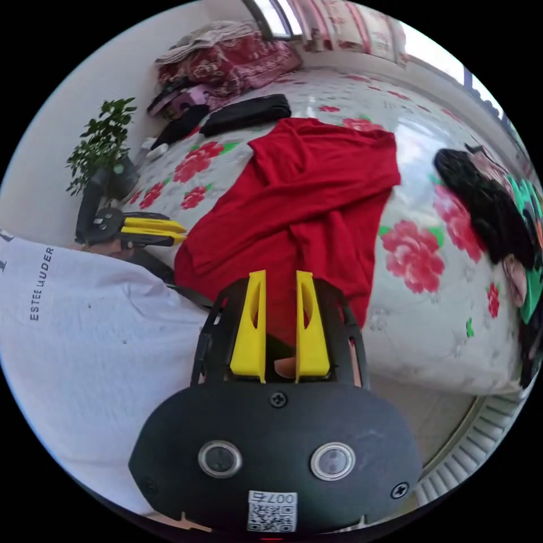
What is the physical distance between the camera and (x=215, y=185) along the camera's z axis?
0.334 meters

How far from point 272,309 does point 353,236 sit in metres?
0.167

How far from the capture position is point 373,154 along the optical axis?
24.6 cm

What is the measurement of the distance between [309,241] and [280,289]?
85mm

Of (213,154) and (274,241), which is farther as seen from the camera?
(213,154)

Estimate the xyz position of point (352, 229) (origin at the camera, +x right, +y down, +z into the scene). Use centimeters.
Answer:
(12.7, -7.4, 22.5)

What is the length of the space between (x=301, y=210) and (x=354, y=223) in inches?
3.52

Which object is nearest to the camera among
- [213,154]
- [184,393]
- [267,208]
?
[184,393]

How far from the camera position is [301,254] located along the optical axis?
0.232 meters

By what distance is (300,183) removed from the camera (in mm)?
261

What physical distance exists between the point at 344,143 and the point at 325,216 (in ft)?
0.760

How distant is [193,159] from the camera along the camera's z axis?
0.407 m

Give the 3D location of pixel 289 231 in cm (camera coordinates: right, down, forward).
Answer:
(2.9, -7.3, 24.8)

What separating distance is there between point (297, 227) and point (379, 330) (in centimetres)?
19.6

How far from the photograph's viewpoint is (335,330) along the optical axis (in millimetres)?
72

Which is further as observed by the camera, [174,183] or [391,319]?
[174,183]

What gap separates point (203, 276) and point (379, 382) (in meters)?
0.335

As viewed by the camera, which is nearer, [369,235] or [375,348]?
[375,348]

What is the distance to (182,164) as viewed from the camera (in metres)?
0.419

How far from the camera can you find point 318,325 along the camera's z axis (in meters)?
0.075

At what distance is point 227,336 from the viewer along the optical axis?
72 millimetres

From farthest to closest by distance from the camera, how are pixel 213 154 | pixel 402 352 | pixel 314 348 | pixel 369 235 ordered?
pixel 213 154
pixel 369 235
pixel 402 352
pixel 314 348

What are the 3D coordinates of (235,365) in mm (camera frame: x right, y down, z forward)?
(-15, 38, 60)
